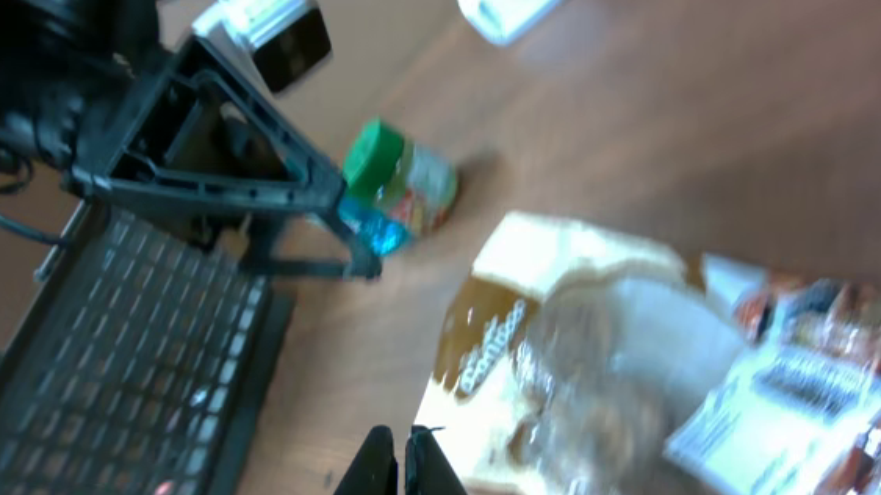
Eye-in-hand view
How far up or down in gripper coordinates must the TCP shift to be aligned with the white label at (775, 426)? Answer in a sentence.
In gripper coordinates, the vertical correction needed to align with the white label at (775, 426) is 3.2 cm down.

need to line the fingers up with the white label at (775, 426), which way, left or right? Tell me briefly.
Right, as far as I can tell.

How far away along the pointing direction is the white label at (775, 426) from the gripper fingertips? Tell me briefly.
Still 4.1 cm.

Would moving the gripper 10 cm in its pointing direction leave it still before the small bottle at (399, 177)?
yes

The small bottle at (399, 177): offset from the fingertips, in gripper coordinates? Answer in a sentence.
Move 0.3 cm left, 3.3 cm down and 31.5 cm forward.

